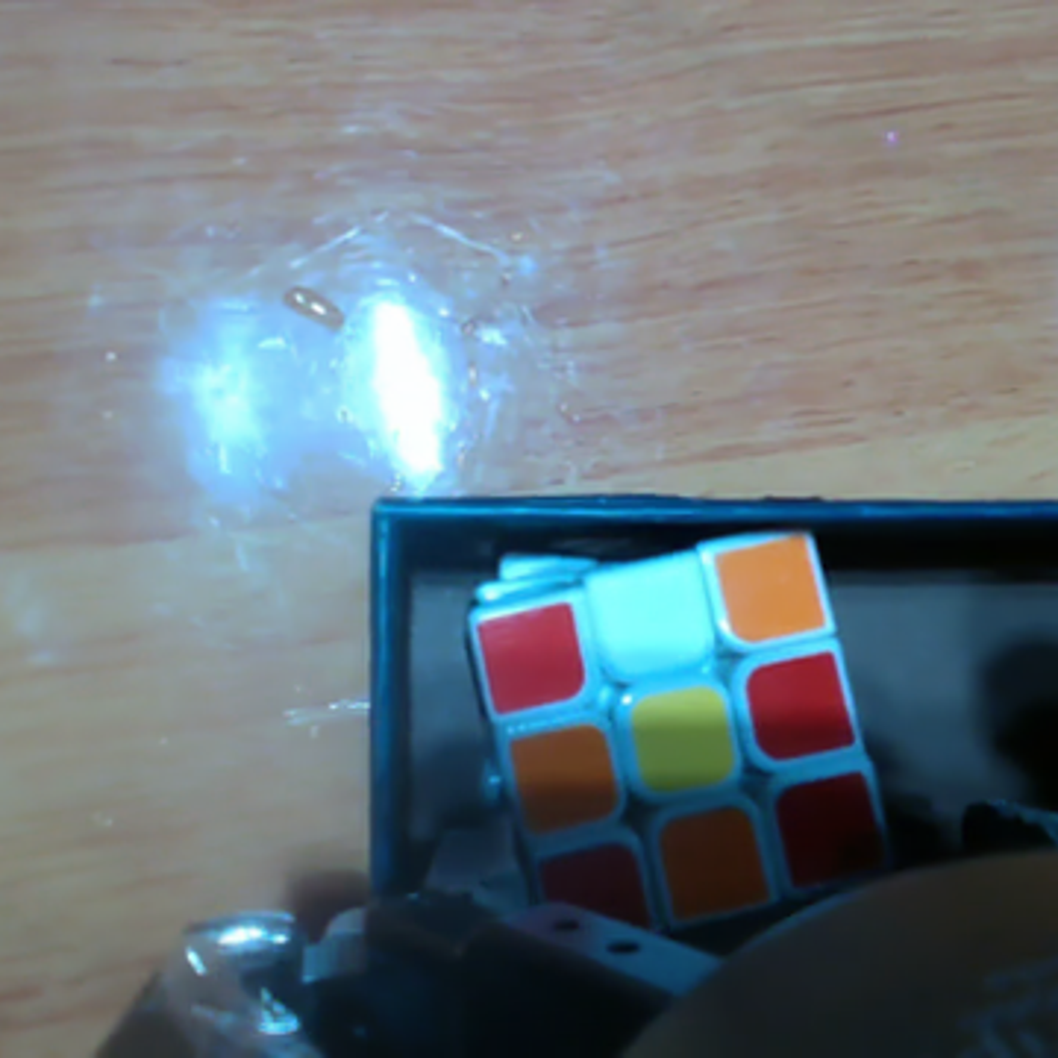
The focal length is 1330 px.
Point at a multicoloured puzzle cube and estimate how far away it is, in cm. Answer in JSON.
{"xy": [656, 662], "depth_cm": 18.8}
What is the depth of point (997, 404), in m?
0.272
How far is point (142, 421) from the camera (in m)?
0.260
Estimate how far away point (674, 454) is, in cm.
26.8
